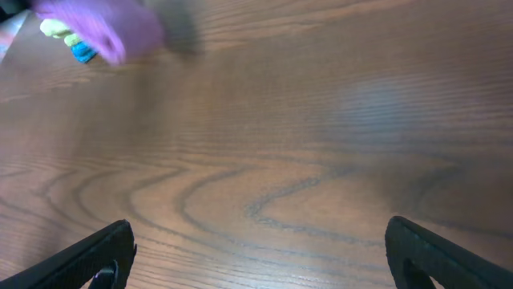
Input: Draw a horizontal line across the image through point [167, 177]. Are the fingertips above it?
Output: Nope.
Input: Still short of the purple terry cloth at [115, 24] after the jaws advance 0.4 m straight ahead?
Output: Nope
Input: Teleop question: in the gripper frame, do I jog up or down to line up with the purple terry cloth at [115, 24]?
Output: The gripper should go up.
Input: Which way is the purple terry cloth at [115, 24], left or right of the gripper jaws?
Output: I'm going with left.
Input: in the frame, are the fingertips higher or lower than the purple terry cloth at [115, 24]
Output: In the frame, the fingertips appear lower than the purple terry cloth at [115, 24].
